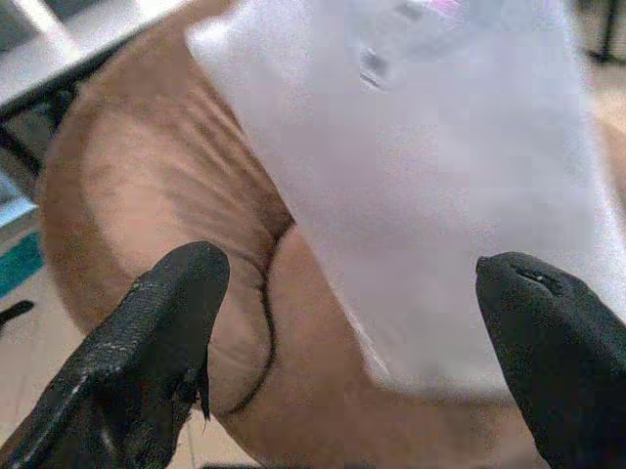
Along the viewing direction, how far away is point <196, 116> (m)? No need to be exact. 0.63 m
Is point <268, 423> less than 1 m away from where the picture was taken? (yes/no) yes
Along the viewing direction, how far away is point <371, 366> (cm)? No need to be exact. 40 cm
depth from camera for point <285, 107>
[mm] 309 mm
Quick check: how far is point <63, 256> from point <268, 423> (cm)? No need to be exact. 33 cm
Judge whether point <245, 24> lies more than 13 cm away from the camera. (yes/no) yes
